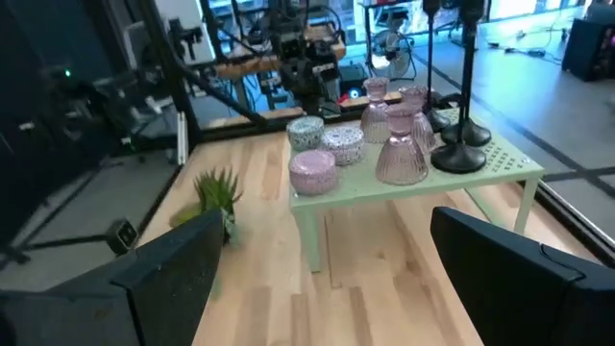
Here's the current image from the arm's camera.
Q1. The point at 412,143 vs the point at 316,249: is the first one farther from the camera? Reply YES or NO.
A1. NO.

Q2. Which of these two is further from the camera: the point at 518,102, the point at 197,254?
A2. The point at 518,102.

Q3. depth from camera for the point at 113,33
A3. 2.35 m.

Q4. Determine whether the point at 579,99 or the point at 42,269 is closer to the camera.
A4. The point at 42,269.

Q5. What is the Euclidean distance between the point at 42,269 and the point at 579,99?
A5. 3.99 m.

